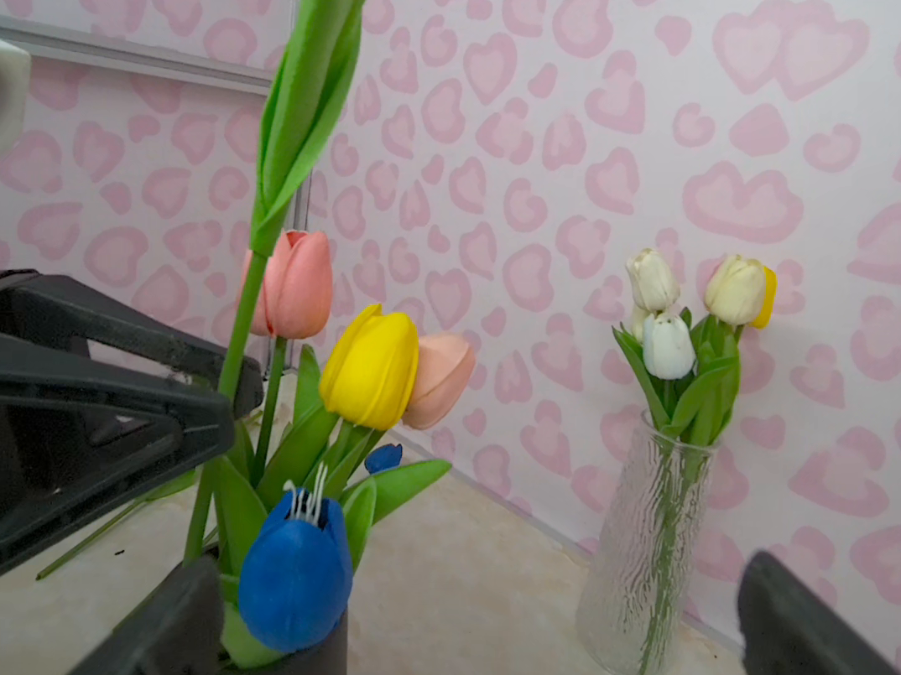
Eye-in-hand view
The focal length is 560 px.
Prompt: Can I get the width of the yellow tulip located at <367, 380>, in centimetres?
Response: 3.3 centimetres

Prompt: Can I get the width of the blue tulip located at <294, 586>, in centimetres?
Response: 3.1 centimetres

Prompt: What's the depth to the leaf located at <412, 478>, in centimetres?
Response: 23.1 centimetres

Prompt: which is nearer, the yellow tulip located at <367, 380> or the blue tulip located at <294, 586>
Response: the blue tulip

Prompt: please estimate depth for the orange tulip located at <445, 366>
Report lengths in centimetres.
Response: 24.6 centimetres

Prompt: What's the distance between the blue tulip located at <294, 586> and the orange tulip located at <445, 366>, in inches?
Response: 4.2 inches

